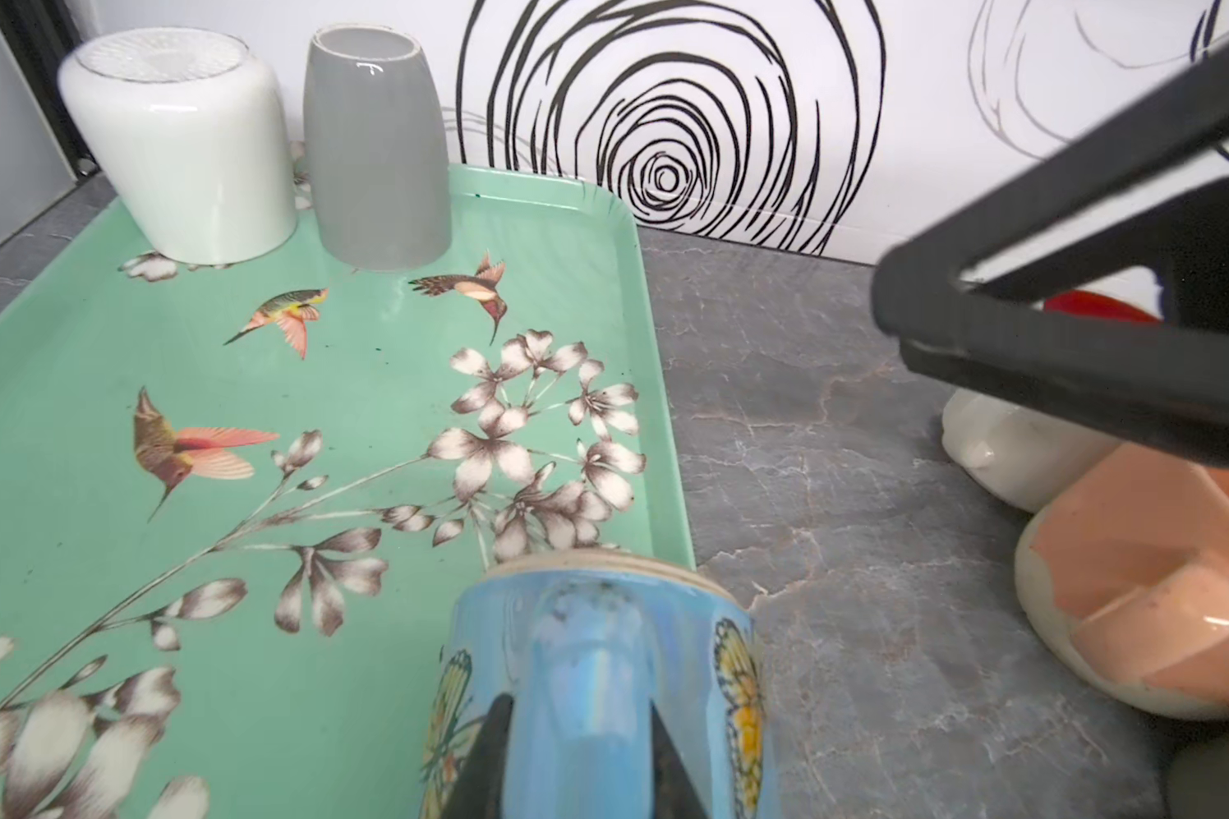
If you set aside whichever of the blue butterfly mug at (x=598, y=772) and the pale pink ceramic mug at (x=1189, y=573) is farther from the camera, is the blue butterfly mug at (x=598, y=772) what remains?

yes

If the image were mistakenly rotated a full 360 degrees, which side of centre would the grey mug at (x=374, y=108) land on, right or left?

left

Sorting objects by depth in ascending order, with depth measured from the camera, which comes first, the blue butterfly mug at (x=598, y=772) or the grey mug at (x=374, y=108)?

the blue butterfly mug

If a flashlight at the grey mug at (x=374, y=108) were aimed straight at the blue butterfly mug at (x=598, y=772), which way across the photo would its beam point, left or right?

right

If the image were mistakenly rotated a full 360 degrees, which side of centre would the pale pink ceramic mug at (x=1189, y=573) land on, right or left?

right

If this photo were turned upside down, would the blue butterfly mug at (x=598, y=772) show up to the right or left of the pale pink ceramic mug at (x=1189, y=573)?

right

